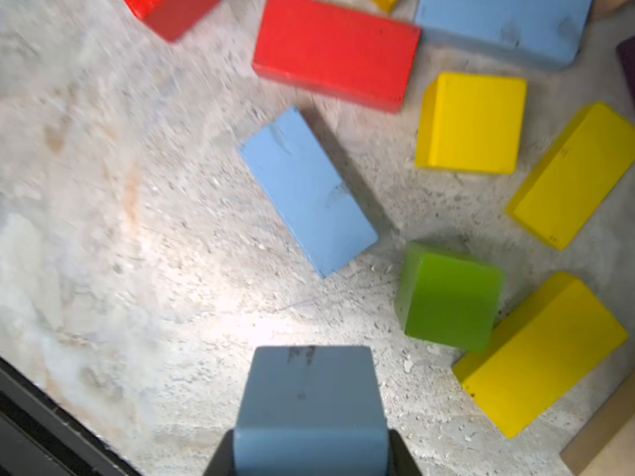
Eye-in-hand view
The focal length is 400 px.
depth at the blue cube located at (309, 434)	8cm
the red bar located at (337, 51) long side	6cm
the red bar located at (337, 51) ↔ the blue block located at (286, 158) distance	4cm
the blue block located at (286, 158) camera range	16cm
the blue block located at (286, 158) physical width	3cm
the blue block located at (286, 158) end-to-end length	6cm
